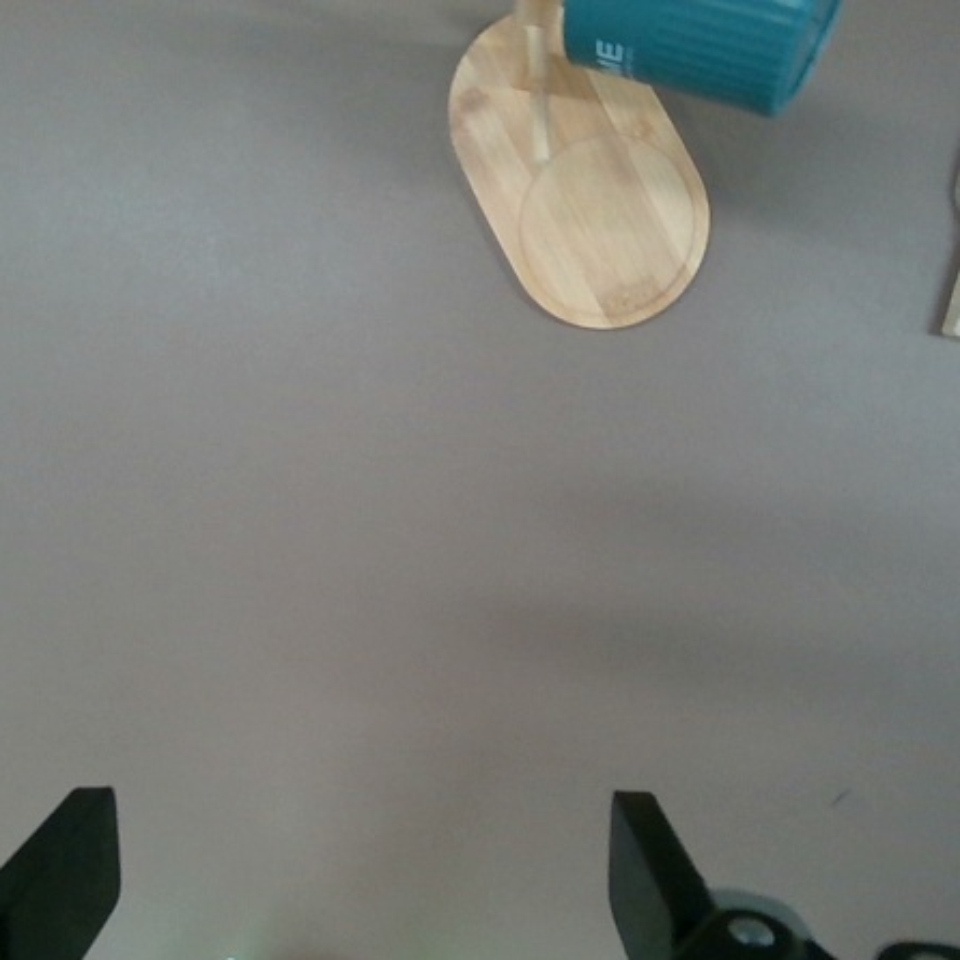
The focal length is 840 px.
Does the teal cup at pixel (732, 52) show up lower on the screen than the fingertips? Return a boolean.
false
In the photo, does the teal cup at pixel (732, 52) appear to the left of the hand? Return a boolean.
false
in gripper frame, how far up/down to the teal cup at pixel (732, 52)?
24.0 cm up
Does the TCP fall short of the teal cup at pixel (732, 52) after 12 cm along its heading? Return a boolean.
true
